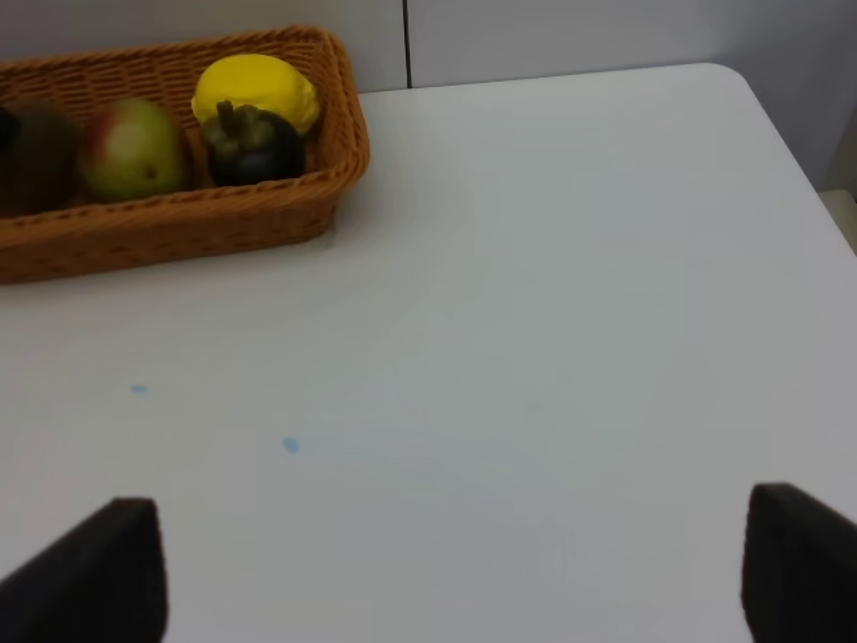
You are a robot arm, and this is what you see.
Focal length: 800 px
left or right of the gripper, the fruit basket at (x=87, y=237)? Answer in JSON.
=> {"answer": "left"}
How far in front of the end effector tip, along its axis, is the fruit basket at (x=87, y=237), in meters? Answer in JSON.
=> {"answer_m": 0.384}
